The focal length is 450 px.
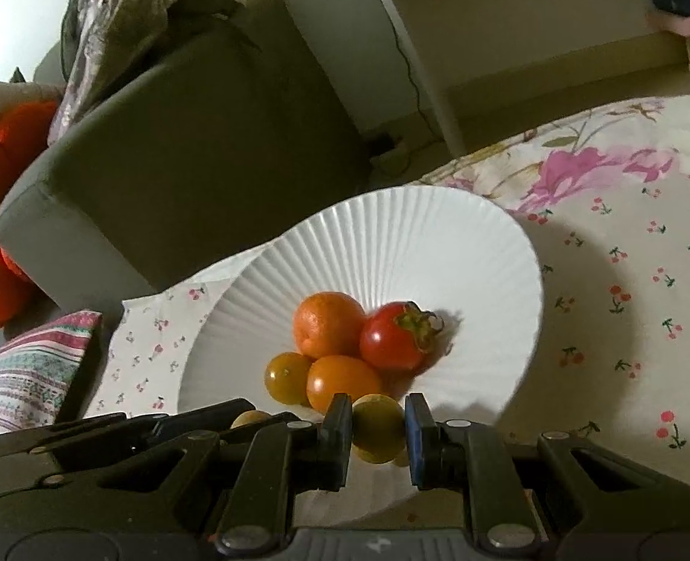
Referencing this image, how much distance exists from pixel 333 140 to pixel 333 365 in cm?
79.6

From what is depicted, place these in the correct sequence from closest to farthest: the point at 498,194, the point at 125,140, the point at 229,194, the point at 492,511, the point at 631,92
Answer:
the point at 492,511
the point at 498,194
the point at 125,140
the point at 229,194
the point at 631,92

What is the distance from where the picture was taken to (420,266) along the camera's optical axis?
258mm

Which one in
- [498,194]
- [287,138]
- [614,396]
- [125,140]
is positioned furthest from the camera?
[287,138]

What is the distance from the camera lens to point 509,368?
161 mm

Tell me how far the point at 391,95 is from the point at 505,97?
305mm

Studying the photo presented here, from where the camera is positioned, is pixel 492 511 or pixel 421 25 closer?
pixel 492 511

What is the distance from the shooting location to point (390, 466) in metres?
0.166

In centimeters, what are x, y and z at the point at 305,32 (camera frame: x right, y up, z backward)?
(-10.7, 61.3, -98.9)

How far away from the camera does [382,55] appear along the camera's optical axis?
1.015 metres

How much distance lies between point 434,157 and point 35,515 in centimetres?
110.3

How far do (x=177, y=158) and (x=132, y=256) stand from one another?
0.141m

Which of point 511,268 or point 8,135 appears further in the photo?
point 8,135

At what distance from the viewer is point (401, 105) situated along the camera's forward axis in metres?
1.101

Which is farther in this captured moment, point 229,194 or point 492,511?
point 229,194

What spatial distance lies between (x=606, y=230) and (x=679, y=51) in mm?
1146

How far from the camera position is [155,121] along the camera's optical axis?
18.55 inches

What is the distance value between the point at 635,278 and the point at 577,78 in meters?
1.066

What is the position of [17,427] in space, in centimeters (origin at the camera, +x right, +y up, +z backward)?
(-32.8, -13.8, -33.8)

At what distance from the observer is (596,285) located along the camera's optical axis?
216 mm

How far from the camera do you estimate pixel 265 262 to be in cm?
30.8

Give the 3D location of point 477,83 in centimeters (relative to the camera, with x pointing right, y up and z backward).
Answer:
(33.9, 52.3, -106.5)

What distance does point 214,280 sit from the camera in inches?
15.84
